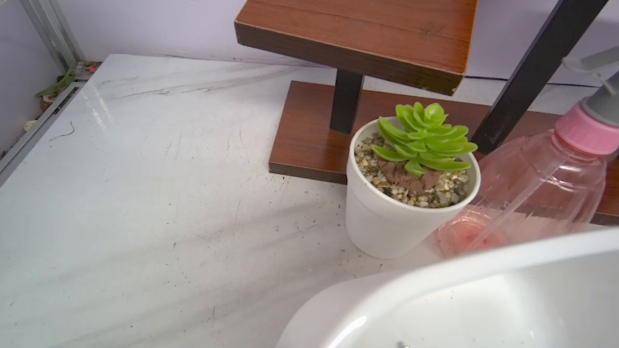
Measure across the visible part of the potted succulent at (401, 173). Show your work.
Real size ~ 9.0 cm
Opposite edges: (364, 125), (440, 225)
Apparent size = sqrt((440 - 364)**2 + (225 - 125)**2) = 126 px
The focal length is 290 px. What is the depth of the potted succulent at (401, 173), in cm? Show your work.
Distance from the camera = focal length * real size / apparent size = 290 * 9.0 / 126 = 20.7 cm
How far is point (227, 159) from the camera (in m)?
0.333
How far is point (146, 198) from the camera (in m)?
0.300
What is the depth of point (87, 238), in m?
0.273
